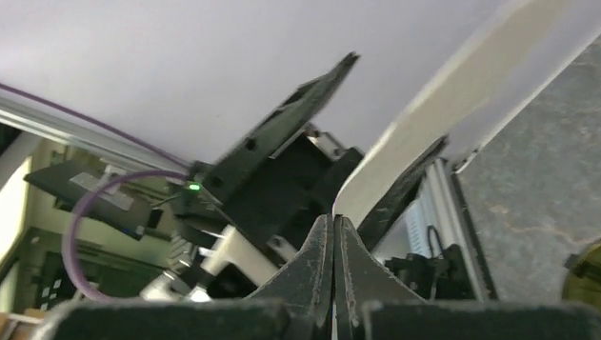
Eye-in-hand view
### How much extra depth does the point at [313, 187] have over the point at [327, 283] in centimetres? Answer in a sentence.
Relative to the point at [327, 283], the point at [313, 187] is further back by 19.1 cm.

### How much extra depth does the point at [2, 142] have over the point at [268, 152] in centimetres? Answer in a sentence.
Relative to the point at [268, 152], the point at [2, 142] is further back by 405.9 cm.

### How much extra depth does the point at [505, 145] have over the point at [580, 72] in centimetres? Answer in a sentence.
Relative to the point at [580, 72], the point at [505, 145] is further back by 9.5 cm.

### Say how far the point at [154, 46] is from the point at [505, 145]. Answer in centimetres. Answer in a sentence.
The distance separating the point at [154, 46] and the point at [505, 145] is roughly 61.2 cm.

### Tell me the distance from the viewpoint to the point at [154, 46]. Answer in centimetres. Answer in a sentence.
The camera depth at the point at [154, 46] is 70.0 cm.

